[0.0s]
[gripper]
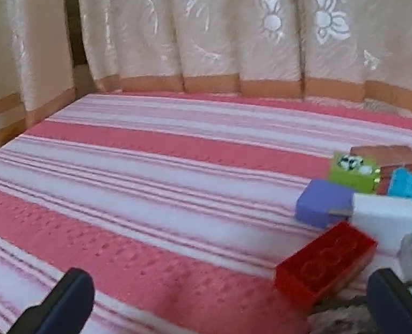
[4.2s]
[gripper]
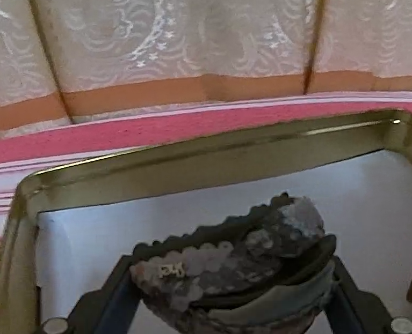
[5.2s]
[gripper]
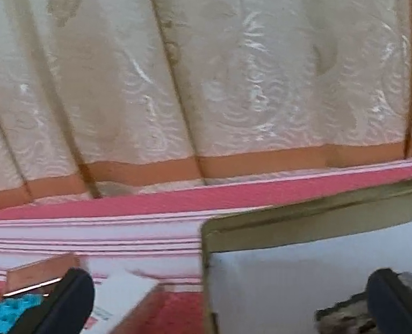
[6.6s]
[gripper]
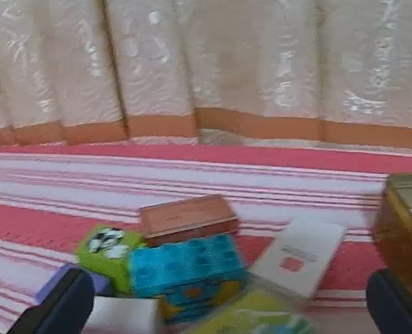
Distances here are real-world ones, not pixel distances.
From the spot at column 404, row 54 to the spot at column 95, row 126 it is 402mm.
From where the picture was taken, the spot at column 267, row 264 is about 191mm away.
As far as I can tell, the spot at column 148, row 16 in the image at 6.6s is 331mm from the camera.
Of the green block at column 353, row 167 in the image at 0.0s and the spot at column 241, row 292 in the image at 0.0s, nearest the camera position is the spot at column 241, row 292 in the image at 0.0s.
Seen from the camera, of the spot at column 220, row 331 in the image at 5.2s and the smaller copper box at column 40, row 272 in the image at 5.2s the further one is the smaller copper box at column 40, row 272 in the image at 5.2s.
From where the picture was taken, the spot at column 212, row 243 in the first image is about 230mm away.
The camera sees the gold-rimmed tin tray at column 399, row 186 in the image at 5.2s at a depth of 243mm.
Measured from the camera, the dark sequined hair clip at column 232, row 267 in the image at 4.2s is 97mm away.
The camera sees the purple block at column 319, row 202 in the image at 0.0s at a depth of 232mm.
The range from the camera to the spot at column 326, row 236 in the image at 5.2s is 252mm.
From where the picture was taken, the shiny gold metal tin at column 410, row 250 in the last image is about 180mm away.
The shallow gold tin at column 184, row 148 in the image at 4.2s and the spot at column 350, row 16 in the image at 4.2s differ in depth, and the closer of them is the shallow gold tin at column 184, row 148 in the image at 4.2s.
